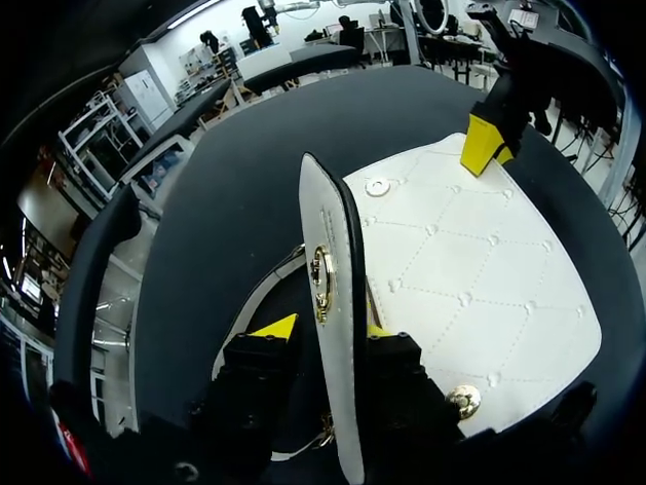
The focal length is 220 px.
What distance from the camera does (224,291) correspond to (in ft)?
0.648

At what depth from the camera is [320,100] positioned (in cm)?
40.9

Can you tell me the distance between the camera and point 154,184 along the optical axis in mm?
2525

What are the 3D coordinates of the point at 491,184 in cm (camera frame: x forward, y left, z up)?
(11.7, -12.0, 4.1)

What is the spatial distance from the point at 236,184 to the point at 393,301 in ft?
0.907

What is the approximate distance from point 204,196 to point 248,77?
1203mm

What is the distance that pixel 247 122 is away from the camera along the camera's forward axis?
0.456 m

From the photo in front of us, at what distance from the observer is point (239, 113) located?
1.770 feet

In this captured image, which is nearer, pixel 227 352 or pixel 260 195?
pixel 227 352

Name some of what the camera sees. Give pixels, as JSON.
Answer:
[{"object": "silver snap stud", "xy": [378, 185]}]

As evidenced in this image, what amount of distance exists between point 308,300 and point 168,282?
198 millimetres

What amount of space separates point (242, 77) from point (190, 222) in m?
1.256

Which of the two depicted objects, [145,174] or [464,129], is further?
[145,174]

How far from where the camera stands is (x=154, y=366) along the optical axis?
0.541 feet

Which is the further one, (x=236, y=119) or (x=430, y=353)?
(x=236, y=119)

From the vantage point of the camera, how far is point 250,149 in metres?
0.353

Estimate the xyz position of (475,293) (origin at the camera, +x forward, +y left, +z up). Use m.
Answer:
(0.100, -0.087, -0.029)

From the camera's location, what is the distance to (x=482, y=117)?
0.100 meters
